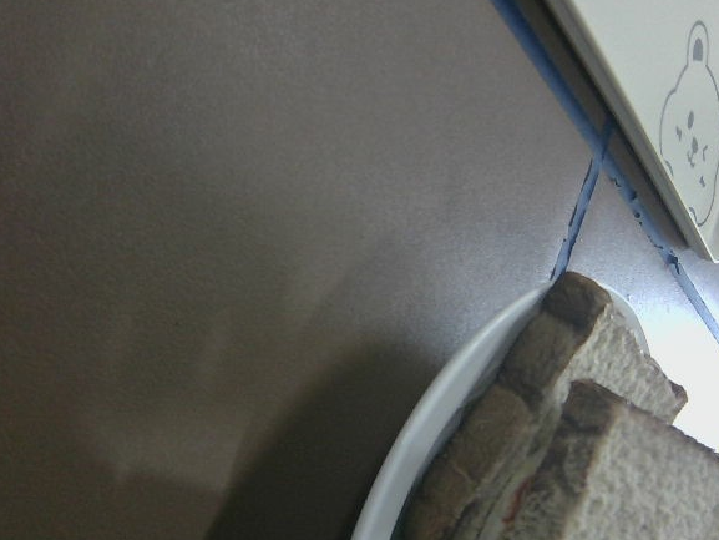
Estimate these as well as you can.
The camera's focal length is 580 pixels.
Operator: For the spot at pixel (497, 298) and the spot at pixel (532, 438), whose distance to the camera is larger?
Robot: spot at pixel (497, 298)
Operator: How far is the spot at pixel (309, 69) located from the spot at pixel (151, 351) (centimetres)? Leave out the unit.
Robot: 7.6
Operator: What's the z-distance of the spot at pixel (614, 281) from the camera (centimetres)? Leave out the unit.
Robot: 28.5
